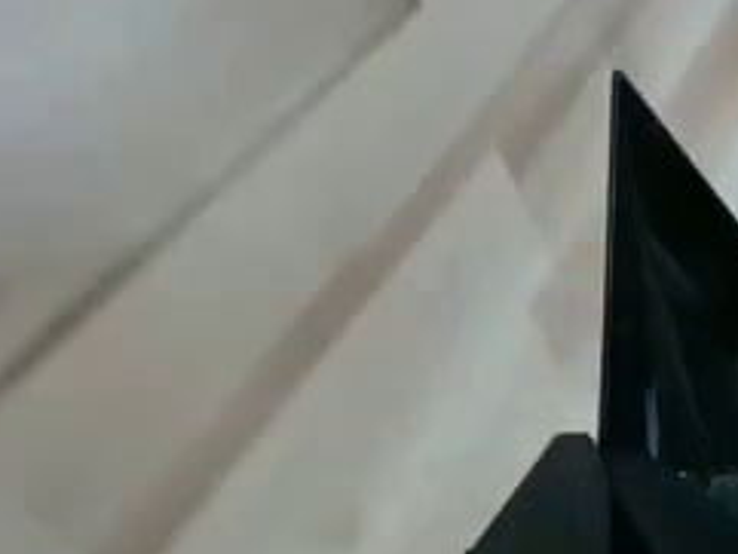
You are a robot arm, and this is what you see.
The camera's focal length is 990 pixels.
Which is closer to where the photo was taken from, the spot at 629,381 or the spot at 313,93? The spot at 629,381.
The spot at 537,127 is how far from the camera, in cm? 29.5 cm.
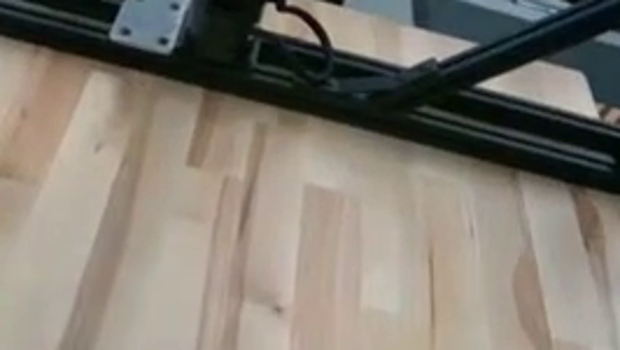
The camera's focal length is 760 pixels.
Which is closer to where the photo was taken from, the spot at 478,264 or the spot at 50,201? The spot at 50,201.
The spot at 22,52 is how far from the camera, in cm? 57.7 cm.
